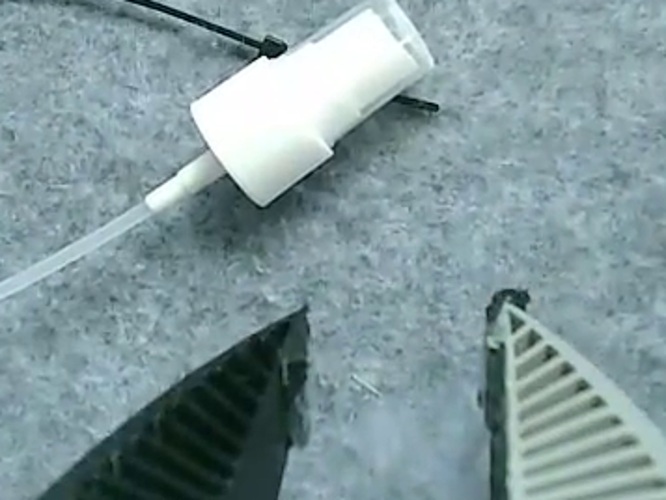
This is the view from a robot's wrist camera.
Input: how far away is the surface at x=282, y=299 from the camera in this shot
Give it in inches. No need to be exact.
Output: 6 in
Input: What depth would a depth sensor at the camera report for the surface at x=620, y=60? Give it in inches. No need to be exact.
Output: 6 in
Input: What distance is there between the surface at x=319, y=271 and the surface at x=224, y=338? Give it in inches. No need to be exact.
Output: 1 in
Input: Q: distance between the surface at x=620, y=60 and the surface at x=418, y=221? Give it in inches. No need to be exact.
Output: 2 in
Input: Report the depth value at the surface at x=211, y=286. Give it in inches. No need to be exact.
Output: 6 in
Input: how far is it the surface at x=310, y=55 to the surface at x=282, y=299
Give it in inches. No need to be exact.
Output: 2 in
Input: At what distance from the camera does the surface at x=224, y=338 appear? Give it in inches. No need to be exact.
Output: 6 in
